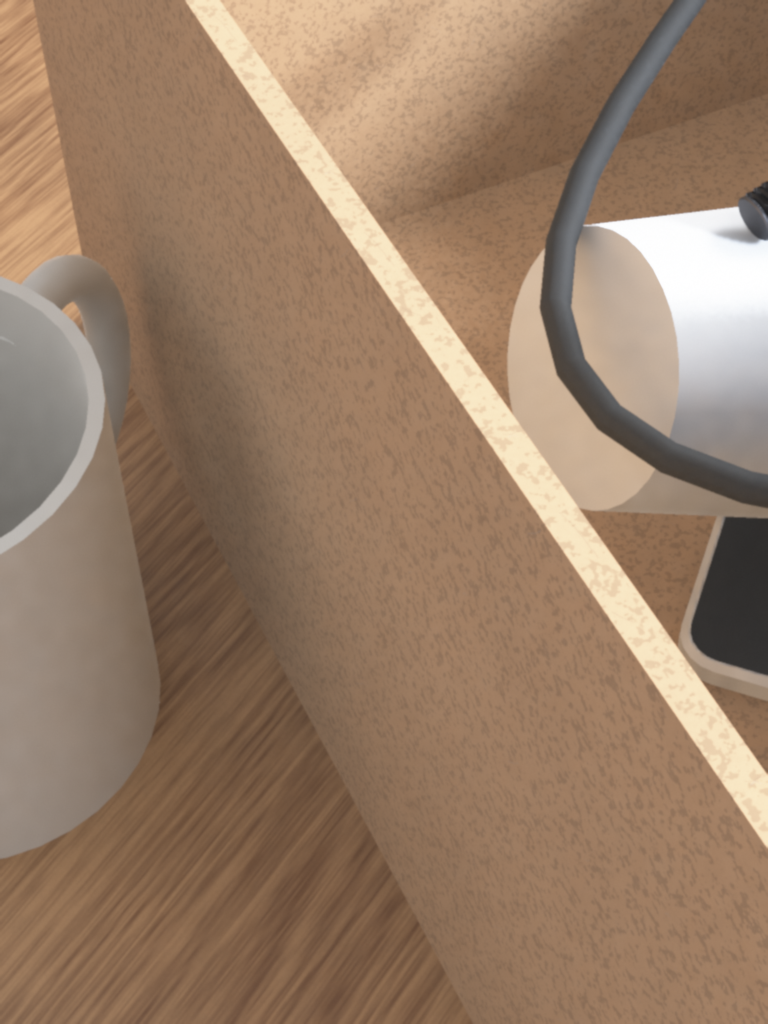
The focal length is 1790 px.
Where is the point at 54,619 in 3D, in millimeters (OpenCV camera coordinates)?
(-61, 20, 332)

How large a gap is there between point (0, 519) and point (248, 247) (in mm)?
136

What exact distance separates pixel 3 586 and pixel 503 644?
0.347 feet

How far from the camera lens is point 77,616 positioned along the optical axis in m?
0.338

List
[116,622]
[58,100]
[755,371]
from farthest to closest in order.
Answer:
[58,100], [116,622], [755,371]

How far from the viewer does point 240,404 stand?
0.351 m

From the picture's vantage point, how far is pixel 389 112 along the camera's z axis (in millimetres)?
467

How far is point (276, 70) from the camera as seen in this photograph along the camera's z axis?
1.444ft

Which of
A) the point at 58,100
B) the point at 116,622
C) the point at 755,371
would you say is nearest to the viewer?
the point at 755,371

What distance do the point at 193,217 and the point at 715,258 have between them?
0.097 m

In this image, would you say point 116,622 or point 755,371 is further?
point 116,622

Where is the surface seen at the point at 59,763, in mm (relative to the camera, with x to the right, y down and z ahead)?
(-66, 51, 363)

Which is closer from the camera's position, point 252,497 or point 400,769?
point 400,769

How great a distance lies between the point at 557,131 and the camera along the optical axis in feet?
1.642

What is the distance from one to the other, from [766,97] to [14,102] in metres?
0.223

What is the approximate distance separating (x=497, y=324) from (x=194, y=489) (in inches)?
3.78

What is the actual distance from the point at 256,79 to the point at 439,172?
224mm

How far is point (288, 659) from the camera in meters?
0.398

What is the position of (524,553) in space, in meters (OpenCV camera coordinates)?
(0.018, 0.005, 0.228)

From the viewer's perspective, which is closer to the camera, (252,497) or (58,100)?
(252,497)

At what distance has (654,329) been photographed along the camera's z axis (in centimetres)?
32.7

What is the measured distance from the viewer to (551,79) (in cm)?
48.5

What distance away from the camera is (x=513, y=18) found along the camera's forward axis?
0.463 meters
